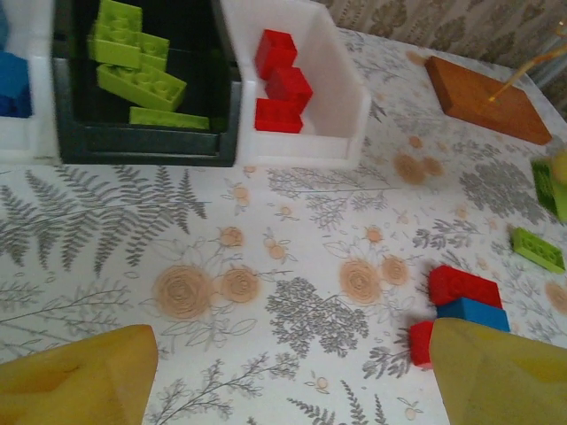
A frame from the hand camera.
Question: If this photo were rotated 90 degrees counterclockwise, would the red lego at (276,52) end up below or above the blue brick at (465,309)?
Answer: below

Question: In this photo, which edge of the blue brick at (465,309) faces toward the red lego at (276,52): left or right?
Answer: left

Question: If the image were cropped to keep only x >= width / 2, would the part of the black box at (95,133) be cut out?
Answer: yes

